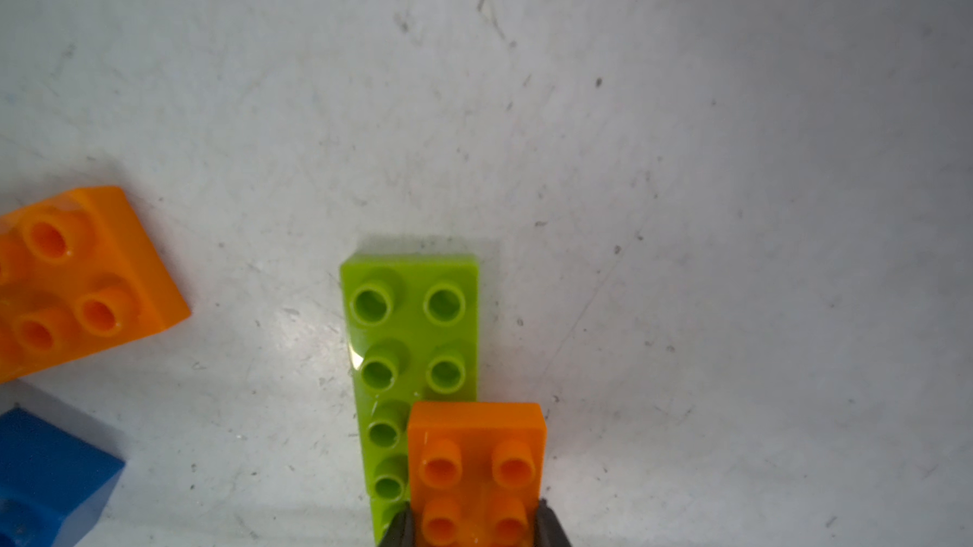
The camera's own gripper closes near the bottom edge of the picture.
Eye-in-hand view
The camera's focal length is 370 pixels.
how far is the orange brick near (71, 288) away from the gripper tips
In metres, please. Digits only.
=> 0.11
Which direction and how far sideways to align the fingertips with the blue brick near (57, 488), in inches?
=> 4 left
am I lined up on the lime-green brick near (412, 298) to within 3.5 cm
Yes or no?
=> no
